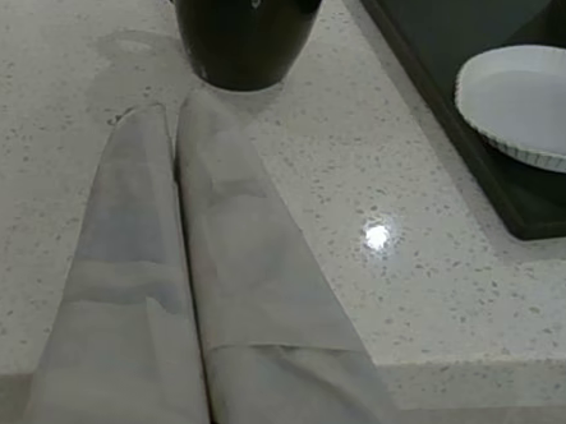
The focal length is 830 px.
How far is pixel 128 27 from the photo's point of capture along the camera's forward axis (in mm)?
531

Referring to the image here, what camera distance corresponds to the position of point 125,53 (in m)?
0.509

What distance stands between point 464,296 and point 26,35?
306 millimetres

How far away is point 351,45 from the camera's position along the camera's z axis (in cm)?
54.3

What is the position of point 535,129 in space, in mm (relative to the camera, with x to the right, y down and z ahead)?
(132, -45, 488)

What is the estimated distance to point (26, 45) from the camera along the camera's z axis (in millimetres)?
504

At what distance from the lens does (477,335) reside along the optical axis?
1.283 feet

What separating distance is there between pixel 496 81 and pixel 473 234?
4.76 inches

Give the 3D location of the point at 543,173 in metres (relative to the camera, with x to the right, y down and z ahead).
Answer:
(0.130, -0.021, 0.467)

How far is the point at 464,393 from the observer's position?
0.393 meters

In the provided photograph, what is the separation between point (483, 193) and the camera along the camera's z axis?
45.2 cm

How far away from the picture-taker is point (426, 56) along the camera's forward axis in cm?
52.9

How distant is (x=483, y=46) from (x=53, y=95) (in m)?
0.266

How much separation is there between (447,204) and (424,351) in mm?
95

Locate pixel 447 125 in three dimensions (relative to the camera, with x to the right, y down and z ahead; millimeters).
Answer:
(86, -48, 483)

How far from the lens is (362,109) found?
496 mm
